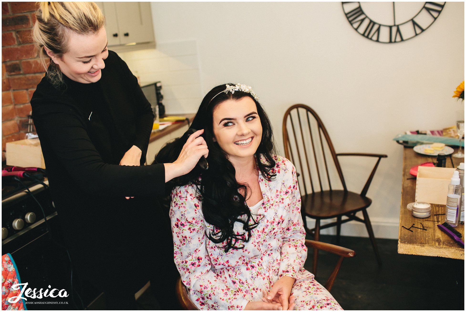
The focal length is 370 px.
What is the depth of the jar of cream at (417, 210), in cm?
147.9
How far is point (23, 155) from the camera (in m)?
1.944
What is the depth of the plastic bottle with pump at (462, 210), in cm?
141.0
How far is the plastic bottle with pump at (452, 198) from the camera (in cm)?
138.7
